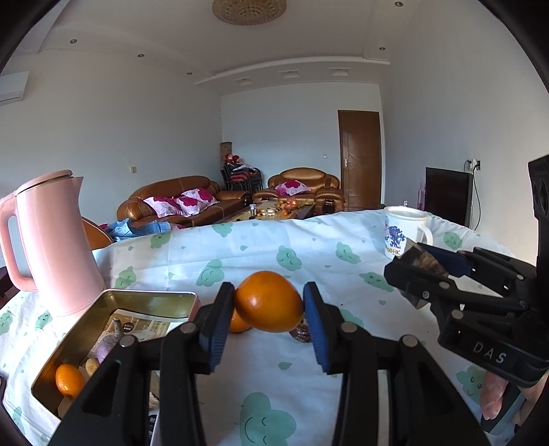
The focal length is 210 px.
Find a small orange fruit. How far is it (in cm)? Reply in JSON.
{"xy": [267, 302], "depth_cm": 10.3}
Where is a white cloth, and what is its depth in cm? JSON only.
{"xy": [266, 372], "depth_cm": 17.0}
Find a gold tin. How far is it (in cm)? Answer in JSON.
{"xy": [161, 304], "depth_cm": 23.2}
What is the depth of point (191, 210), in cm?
253.3
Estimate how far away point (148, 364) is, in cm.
6.1
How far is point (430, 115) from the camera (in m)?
1.670
